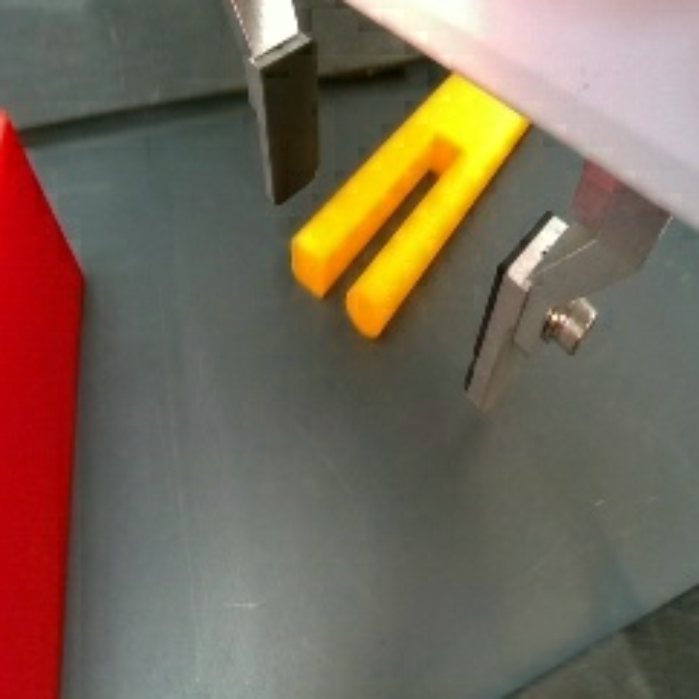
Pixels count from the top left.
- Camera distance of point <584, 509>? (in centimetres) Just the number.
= 13.1
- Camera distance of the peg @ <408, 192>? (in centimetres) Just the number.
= 18.7
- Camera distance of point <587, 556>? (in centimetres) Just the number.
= 12.4
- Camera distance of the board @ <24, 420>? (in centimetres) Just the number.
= 11.0
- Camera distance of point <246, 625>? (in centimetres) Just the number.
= 11.4
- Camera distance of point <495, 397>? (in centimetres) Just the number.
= 13.5
